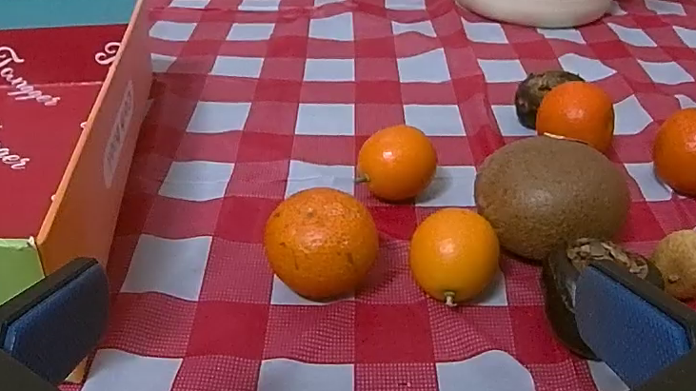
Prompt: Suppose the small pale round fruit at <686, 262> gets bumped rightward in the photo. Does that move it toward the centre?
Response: no

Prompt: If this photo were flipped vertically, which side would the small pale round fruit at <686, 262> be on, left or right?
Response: right

